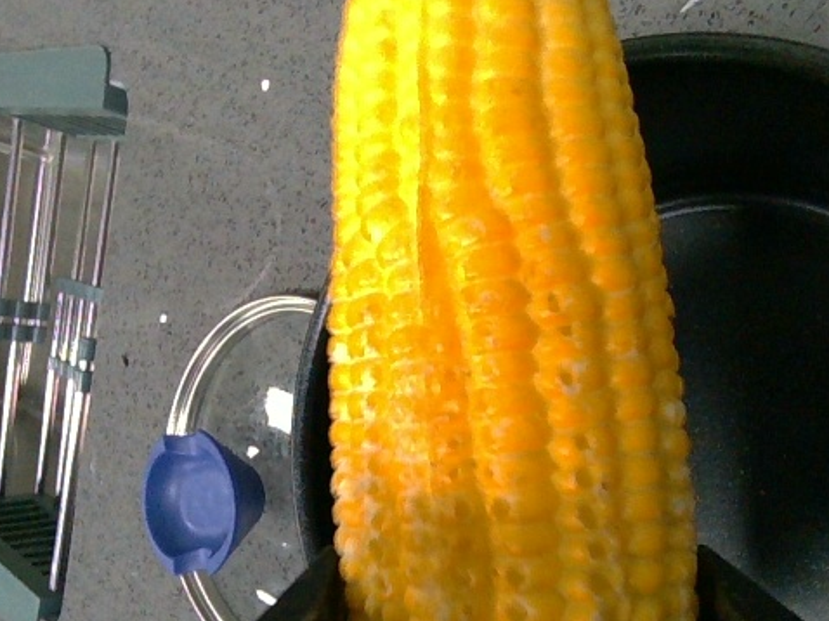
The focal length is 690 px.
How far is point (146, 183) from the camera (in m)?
0.363
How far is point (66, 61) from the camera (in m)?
0.406
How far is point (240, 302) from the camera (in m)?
0.318
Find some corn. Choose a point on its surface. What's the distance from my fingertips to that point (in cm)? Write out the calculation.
Where the fingertips would meet: at (499, 562), depth ≈ 10.0 cm
Corn: at (505, 418), depth ≈ 7.8 cm
Ahead = object depth - fingertip depth = 7.8 - 10.0 = -2.2 cm
Right of the fingertips ≈ -0.1 cm
Down from the fingertips ≈ -2.1 cm
Distance = √(ahead² + right² + down²) = √((-2.2)² + (-0.1)² + (-2.1)²) = 3.0 cm
